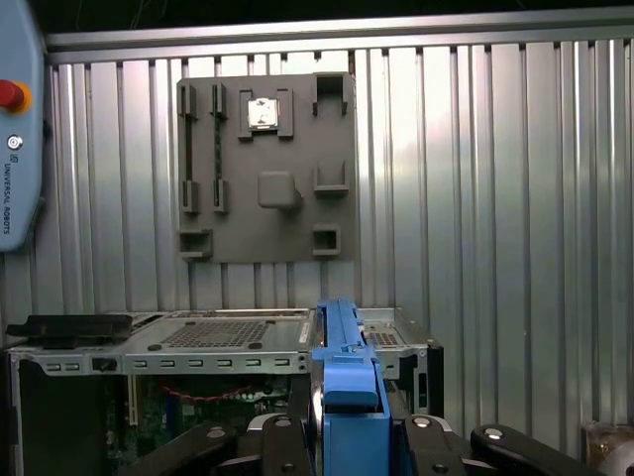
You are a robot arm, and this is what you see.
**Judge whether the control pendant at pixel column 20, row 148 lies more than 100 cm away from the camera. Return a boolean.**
false

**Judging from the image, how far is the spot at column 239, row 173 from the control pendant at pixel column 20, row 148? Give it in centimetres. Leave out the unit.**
24.8

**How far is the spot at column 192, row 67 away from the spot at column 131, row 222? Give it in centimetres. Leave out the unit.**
20.0

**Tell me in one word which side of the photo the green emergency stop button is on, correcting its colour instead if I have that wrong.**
Red

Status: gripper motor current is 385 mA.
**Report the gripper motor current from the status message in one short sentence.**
The gripper motor current is 385 mA.

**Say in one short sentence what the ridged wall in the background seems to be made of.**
It seems to be made of metal.

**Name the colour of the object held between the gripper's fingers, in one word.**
Blue

